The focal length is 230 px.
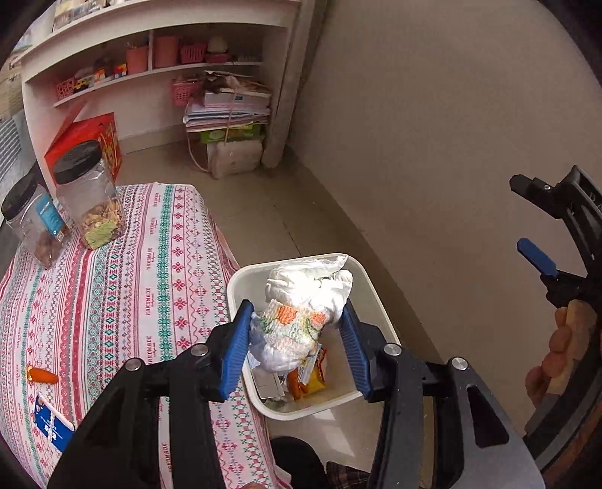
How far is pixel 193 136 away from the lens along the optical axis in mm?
827

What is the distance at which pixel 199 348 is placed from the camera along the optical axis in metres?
0.07

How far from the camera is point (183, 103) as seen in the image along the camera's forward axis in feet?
2.52

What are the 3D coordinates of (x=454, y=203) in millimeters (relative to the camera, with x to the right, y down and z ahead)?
(337, -97, 404)

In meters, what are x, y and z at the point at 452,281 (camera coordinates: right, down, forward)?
(0.357, 0.077, 0.439)

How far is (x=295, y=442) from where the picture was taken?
357 mm

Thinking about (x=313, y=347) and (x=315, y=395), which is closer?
(x=313, y=347)

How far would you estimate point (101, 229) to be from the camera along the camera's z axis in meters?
0.29

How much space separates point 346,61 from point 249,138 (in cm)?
46.5

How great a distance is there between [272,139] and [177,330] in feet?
2.58

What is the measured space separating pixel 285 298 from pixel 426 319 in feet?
1.83

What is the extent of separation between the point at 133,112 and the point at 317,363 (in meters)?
1.30

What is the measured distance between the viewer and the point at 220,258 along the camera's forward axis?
373 mm

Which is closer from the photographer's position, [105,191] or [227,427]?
[227,427]

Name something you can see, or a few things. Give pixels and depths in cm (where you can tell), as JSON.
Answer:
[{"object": "white trash bin", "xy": [371, 297], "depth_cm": 34.7}, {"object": "tabletop", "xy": [113, 301], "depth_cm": 25.8}, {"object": "orange scrap", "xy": [41, 375]}, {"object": "crumpled diaper", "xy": [301, 305], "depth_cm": 10.5}, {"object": "blue packet", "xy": [51, 425]}]

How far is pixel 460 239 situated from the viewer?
40.6 centimetres

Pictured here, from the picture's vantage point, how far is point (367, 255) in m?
0.69
